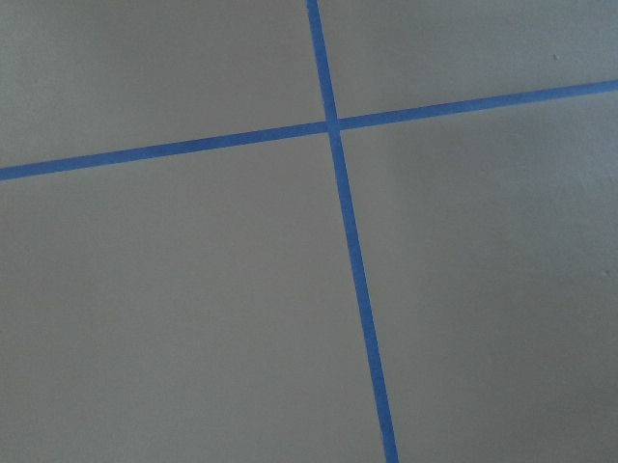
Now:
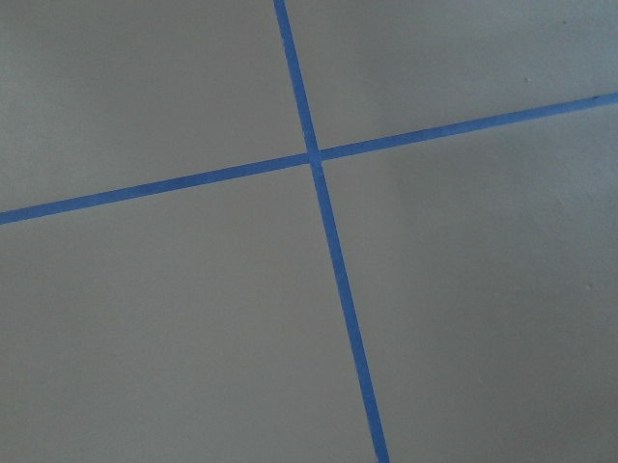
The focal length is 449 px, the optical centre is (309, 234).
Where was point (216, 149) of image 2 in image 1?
[233, 112]
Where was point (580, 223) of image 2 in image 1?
[601, 207]
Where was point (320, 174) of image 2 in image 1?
[337, 143]
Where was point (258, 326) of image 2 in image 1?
[268, 295]
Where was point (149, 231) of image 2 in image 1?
[160, 193]
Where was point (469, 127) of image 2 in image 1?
[494, 103]
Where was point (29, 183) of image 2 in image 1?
[38, 138]
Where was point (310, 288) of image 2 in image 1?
[322, 260]
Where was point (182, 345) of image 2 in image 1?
[190, 311]
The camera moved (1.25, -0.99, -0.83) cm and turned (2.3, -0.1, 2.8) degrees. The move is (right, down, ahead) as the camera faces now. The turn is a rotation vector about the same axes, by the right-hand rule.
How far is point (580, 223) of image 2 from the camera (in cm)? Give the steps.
Same point in image 1: (601, 207)
Lens distortion: small
With the camera's turn undone = (601, 207) rotated by (-2.3, 0.1, -2.8) degrees = (600, 211)
Shift in x = 600 - 580 = 20 px
Pixels from centre = 600 - 309 = 291 px
Depth = (focal length * move right - pixels from centre * move ahead) / shift = (449 * 1.25 - 291 * (-0.83)) / 20 = (561.25 - (-241.53)) / 20 = 802.78 / 20 = 40.1 cm
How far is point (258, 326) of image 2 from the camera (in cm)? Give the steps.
Same point in image 1: (268, 295)
Lens distortion: small
With the camera's turn undone = (268, 295) rotated by (-2.3, 0.1, -2.8) degrees = (272, 315)
Shift in x = 272 - 258 = 14 px
Pixels from centre = 272 - 309 = -37 px
Depth = (focal length * move right - pixels from centre * move ahead) / shift = (449 * 1.25 - (-37) * (-0.83)) / 14 = (561.25 - 30.71) / 14 = 530.54 / 14 = 37.9 cm
